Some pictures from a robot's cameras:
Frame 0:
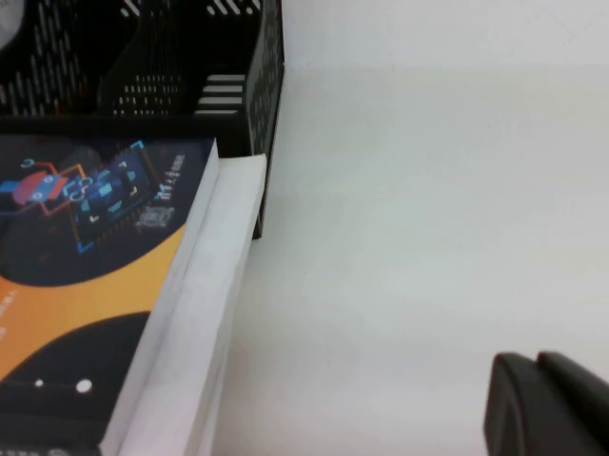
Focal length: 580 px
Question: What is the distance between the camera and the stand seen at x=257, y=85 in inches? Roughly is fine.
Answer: around 14 inches

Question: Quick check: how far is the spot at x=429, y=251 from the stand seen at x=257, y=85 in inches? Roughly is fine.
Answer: around 6 inches

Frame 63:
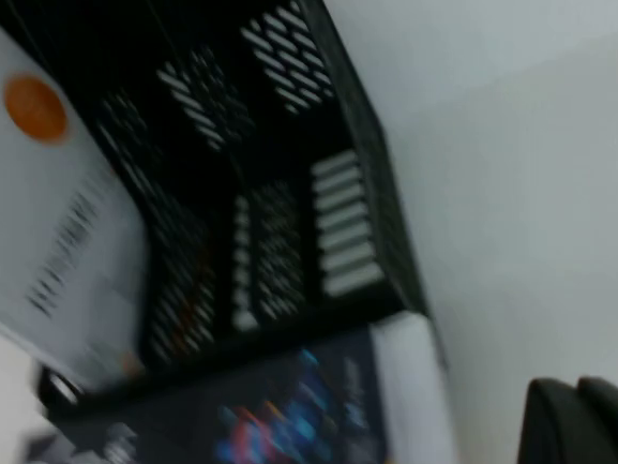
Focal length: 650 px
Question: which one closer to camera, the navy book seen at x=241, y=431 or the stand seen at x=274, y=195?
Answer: the navy book

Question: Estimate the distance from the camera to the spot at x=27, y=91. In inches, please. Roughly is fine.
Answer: around 18 inches

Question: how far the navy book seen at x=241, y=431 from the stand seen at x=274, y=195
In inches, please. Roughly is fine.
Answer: around 11 inches

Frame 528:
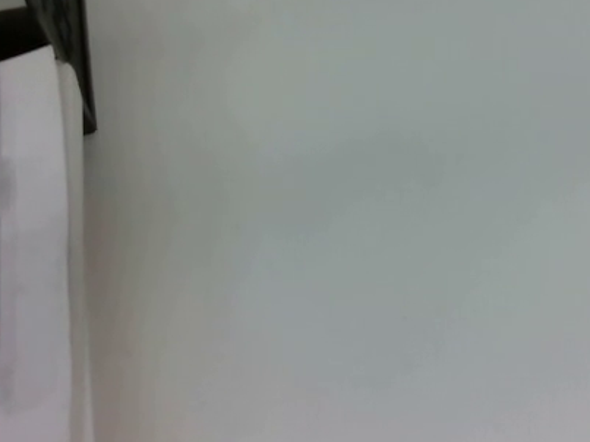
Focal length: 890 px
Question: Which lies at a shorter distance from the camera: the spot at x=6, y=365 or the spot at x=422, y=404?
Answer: the spot at x=6, y=365

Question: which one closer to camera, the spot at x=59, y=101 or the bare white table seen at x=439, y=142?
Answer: the spot at x=59, y=101

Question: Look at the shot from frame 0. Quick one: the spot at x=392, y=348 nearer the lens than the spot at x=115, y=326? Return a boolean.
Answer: false

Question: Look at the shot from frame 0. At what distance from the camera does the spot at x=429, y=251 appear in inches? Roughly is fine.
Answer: around 14 inches

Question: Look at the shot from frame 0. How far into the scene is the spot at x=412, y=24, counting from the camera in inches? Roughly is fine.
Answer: around 22 inches

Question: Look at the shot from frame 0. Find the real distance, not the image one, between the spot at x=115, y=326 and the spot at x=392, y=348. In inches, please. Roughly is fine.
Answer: around 6 inches

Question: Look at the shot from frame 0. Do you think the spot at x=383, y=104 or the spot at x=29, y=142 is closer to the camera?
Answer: the spot at x=29, y=142

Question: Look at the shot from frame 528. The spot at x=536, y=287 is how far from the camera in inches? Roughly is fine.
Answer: around 16 inches

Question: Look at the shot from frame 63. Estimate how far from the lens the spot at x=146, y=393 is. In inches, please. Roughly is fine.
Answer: around 16 inches

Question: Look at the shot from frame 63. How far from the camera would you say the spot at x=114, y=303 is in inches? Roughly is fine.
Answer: around 19 inches

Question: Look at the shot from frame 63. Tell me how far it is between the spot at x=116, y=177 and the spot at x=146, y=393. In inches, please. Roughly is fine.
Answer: around 8 inches

